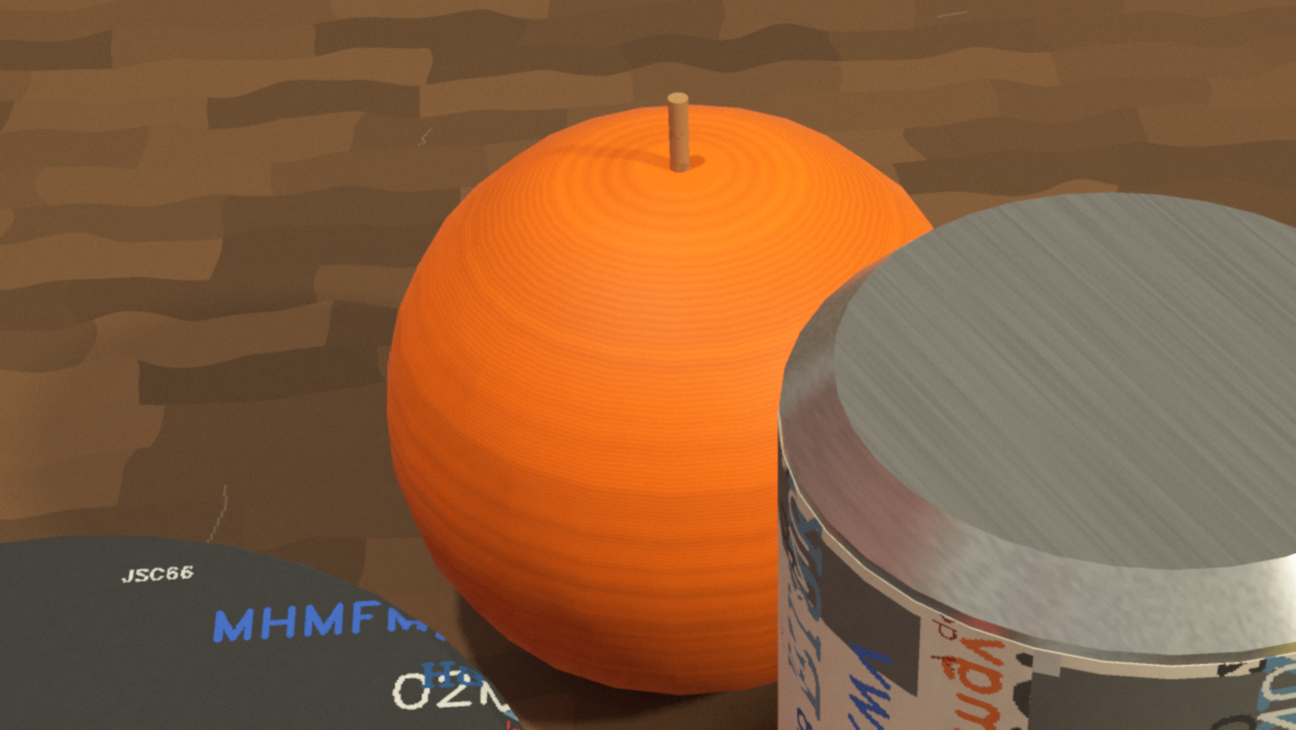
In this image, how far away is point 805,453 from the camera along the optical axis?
0.617 ft

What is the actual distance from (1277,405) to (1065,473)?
18 mm

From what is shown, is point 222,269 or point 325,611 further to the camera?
point 222,269

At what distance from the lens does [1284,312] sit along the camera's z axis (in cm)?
19.4

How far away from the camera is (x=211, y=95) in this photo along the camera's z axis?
478mm

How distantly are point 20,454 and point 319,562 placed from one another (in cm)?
5.6

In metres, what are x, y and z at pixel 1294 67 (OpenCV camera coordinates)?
(0.119, -0.055, 0.474)

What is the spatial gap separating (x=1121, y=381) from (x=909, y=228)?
0.140m

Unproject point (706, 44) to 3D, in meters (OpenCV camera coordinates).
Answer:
(0.011, -0.061, 0.487)

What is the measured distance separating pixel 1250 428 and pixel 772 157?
0.147 metres

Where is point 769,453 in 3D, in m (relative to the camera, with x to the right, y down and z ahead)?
(0.014, 0.011, 0.306)

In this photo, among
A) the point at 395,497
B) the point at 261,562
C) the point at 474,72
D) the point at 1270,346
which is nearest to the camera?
the point at 1270,346

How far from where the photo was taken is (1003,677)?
177mm

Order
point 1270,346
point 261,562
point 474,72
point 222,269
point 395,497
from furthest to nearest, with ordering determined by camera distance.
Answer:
point 474,72
point 222,269
point 395,497
point 261,562
point 1270,346

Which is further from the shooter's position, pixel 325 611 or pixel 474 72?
pixel 474 72

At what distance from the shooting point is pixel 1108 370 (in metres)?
0.190

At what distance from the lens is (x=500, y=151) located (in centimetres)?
46.0

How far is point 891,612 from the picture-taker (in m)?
0.181

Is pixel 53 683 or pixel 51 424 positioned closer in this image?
pixel 53 683

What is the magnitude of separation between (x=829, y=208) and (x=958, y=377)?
0.131 m

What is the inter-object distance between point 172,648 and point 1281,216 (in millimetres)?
277

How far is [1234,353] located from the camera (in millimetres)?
191

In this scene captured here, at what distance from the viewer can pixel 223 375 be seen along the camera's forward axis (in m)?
0.411
